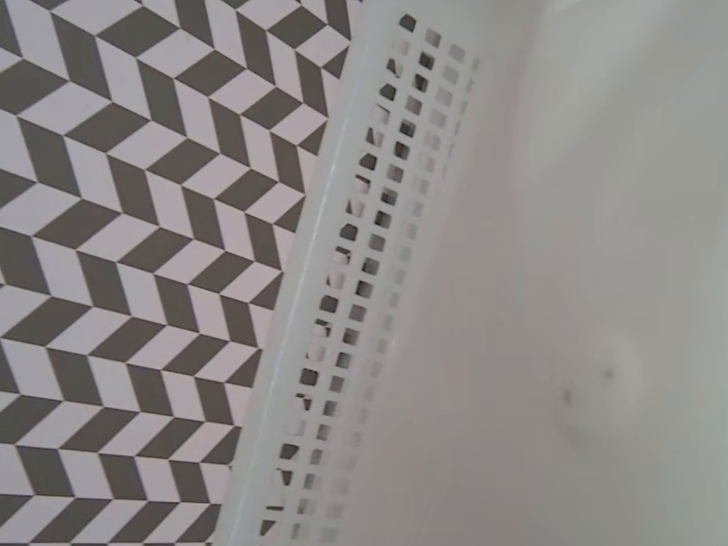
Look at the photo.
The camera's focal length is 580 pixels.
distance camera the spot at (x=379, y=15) about 30.5 cm
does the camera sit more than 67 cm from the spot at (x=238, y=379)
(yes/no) no
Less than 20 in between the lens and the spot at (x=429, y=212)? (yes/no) yes
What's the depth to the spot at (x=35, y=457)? about 32.6 cm
